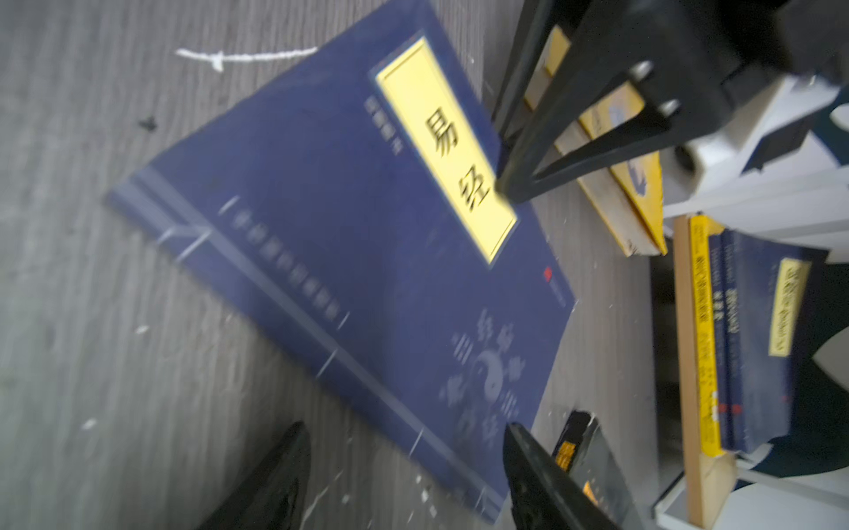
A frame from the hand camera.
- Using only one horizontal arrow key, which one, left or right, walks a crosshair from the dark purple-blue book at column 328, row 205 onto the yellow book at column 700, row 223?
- Right
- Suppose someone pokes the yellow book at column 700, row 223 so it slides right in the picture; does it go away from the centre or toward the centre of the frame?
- Away from the centre
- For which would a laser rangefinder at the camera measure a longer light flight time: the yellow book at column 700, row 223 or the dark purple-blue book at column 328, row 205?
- The yellow book
